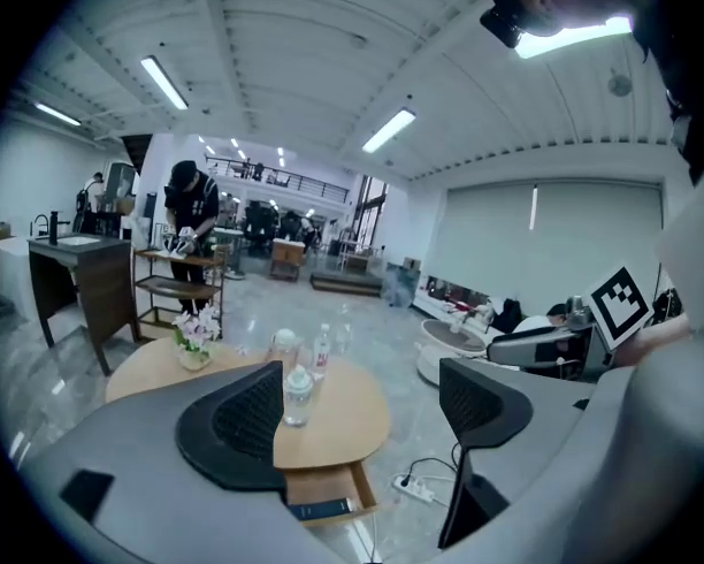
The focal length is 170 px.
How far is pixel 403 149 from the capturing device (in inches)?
98.92

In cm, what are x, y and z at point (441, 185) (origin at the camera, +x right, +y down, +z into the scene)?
(178.4, -194.7, 298.0)

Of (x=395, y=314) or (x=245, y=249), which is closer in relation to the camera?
(x=395, y=314)

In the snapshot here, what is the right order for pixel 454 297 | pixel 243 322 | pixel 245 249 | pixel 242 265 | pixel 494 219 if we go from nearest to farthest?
pixel 243 322 < pixel 494 219 < pixel 454 297 < pixel 242 265 < pixel 245 249

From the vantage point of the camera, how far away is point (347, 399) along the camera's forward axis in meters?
0.559

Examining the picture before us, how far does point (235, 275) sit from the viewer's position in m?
2.725

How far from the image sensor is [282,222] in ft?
12.655

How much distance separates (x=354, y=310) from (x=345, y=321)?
51.3cm

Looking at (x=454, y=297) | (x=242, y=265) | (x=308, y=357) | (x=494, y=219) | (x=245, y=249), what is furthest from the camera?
(x=245, y=249)

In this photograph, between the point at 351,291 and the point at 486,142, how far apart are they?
3438 mm

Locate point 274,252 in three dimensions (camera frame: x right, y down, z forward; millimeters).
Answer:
(-1453, -542, 3097)

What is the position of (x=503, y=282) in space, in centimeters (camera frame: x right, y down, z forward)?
(218.4, 2.1, 201.7)

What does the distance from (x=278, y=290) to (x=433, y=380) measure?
250.4 cm

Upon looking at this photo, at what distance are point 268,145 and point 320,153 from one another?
105.5cm

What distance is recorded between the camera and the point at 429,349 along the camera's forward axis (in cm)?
151.1

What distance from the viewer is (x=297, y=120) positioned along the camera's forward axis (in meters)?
2.192

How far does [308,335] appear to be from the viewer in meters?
1.729

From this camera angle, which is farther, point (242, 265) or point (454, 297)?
point (242, 265)

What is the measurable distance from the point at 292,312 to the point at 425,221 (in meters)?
3.078

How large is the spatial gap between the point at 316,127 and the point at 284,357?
3.435 meters

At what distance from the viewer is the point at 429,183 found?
3.172 meters

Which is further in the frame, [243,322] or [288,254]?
[288,254]

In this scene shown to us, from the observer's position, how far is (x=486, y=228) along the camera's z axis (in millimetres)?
2306
